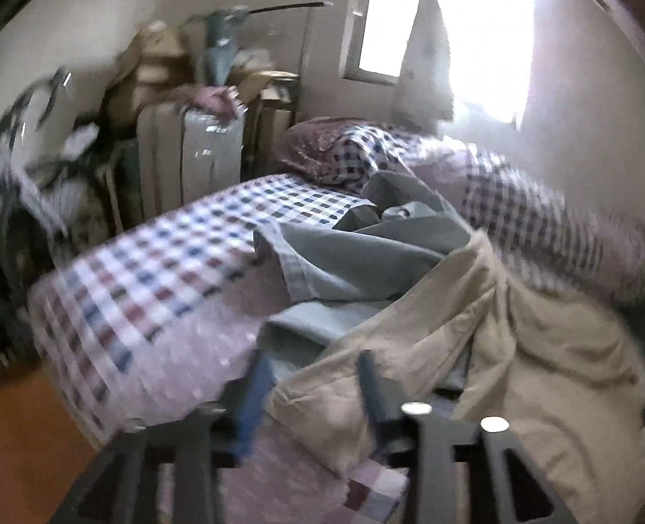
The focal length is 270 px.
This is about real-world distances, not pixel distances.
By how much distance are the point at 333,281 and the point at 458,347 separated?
17.1 cm

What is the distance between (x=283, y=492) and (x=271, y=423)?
0.063 meters

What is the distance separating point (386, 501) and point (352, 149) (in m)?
0.864

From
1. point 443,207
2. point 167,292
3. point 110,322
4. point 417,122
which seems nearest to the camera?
point 110,322

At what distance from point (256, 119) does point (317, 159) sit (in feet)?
1.805

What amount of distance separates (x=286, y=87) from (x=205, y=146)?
1.946 ft

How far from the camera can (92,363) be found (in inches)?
7.92

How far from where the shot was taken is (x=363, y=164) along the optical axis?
80.5cm

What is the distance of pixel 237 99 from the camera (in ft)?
3.413

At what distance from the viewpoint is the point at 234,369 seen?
229 mm

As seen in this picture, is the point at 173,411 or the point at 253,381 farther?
the point at 173,411

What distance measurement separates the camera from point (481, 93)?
102.1 centimetres

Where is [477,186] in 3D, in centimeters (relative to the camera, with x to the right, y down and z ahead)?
(48.5, -24.6, 72.5)

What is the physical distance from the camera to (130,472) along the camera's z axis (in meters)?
0.037

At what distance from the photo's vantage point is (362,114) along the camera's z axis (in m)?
1.268

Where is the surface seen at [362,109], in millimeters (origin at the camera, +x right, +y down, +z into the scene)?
(215, -815, 1258)

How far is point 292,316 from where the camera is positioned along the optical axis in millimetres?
261

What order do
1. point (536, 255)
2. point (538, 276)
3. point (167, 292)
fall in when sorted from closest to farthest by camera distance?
1. point (167, 292)
2. point (538, 276)
3. point (536, 255)

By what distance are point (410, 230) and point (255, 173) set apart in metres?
1.095

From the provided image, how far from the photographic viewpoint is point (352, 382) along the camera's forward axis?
0.735 feet

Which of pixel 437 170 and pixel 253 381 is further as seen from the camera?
pixel 437 170

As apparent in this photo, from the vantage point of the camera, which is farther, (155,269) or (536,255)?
(536,255)

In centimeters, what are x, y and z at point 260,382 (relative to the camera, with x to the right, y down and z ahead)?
(-2.3, 4.4, 9.0)
